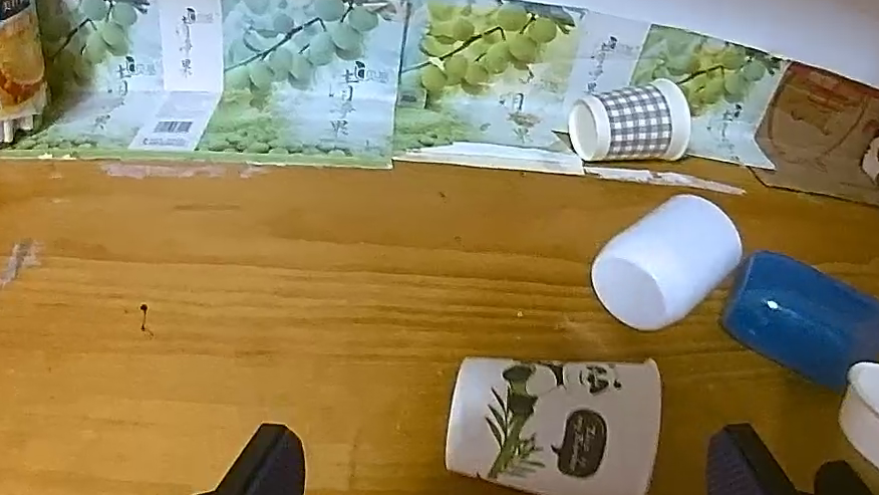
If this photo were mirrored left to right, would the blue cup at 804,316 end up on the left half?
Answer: yes
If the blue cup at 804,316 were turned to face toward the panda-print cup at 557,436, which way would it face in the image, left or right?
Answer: left
